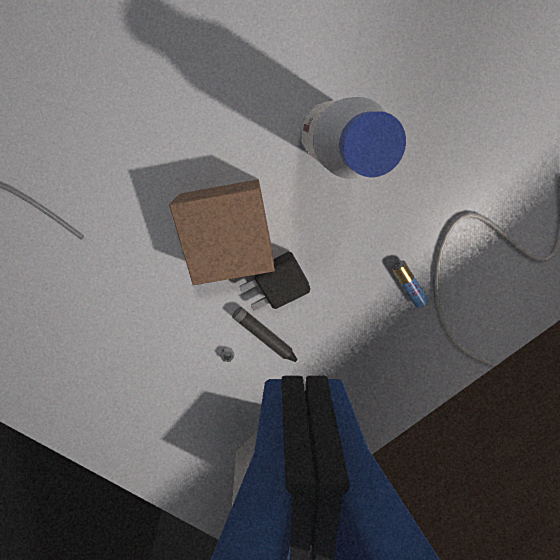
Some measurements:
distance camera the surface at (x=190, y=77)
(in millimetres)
294

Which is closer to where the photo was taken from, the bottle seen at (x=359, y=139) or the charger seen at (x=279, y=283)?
bottle

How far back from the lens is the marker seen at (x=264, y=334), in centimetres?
38

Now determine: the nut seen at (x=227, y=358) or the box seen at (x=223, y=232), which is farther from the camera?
nut

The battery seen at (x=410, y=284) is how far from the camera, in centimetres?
36

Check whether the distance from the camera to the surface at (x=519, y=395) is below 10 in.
No

